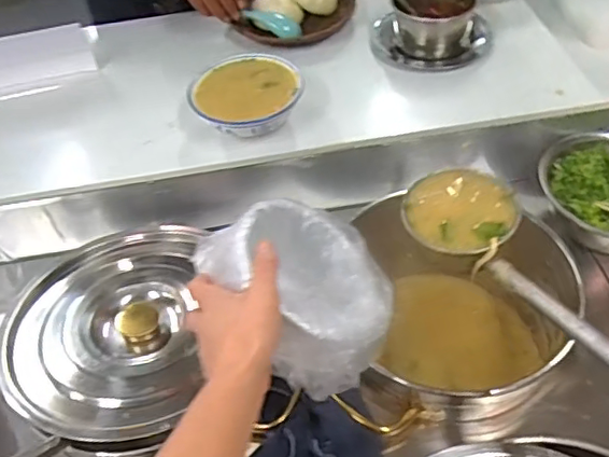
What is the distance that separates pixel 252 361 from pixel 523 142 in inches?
30.25

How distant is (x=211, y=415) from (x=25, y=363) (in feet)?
1.266

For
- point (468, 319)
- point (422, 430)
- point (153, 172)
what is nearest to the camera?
point (422, 430)

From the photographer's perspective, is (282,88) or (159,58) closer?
(282,88)

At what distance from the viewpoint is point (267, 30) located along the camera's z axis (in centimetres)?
107.0

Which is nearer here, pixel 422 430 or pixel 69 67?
pixel 422 430

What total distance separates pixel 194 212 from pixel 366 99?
343 mm

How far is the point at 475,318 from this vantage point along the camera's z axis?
97.0 cm

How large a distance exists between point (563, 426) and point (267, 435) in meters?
0.348

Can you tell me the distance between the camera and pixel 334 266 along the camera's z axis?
2.089 feet

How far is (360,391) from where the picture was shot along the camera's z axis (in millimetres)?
751

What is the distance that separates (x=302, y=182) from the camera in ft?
3.359

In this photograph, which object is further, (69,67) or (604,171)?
(69,67)

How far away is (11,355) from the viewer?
0.706 meters

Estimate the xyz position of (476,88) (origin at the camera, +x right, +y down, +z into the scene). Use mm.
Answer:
(265, -215, 940)

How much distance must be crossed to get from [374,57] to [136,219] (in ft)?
1.601

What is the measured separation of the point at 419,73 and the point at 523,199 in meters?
0.261

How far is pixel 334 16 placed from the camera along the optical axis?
3.631ft

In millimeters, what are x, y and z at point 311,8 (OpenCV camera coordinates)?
(13, -398, 1101)

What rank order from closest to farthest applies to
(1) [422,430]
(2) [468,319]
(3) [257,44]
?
(1) [422,430], (2) [468,319], (3) [257,44]

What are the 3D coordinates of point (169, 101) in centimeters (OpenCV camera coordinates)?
(-23.0, -21.6, 103.7)

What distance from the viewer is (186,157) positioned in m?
0.882

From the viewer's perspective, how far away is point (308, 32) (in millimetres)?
1076
